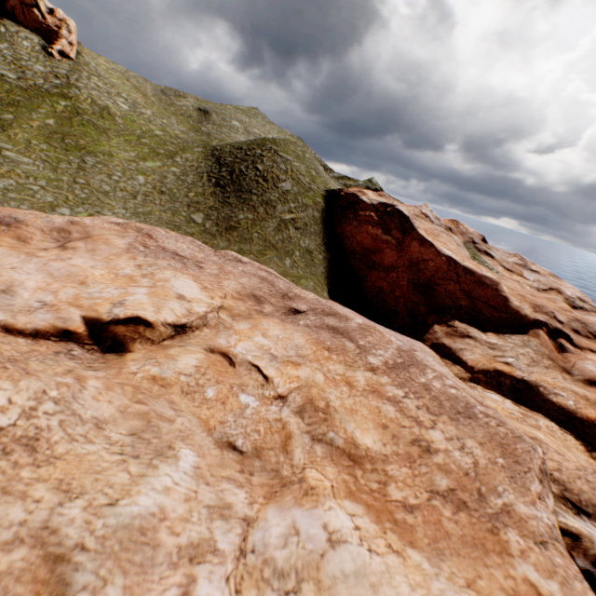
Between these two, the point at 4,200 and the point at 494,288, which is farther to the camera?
the point at 494,288

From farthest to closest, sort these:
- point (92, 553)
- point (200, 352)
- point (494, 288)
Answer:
point (494, 288)
point (200, 352)
point (92, 553)

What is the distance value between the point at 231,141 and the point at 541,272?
5265 centimetres

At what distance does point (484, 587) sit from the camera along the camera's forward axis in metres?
8.88

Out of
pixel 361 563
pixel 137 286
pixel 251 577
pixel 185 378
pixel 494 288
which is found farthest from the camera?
pixel 494 288

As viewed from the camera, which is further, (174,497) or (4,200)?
(4,200)

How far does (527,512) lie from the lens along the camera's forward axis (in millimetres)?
10602

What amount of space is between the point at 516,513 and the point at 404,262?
22.0m

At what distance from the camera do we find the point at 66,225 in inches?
826

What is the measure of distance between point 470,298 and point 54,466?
102 ft

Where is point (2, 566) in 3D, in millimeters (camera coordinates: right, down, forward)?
(-6542, 5945, 6594)

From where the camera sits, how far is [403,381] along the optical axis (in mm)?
15469

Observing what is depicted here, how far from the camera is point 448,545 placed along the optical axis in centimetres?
970

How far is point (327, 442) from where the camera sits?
1233cm

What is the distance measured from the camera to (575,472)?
1344 cm

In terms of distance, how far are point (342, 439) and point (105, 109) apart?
48.3m

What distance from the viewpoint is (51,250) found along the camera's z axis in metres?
19.3

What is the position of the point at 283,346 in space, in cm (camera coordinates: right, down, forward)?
(-82, 278, 1694)

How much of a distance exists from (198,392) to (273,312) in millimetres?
7688

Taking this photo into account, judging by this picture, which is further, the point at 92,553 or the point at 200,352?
the point at 200,352

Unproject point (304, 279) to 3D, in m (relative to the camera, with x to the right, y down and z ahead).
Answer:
(0.57, -1.72, 28.28)

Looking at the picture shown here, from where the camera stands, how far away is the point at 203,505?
9336 millimetres

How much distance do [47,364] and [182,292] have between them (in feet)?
24.4
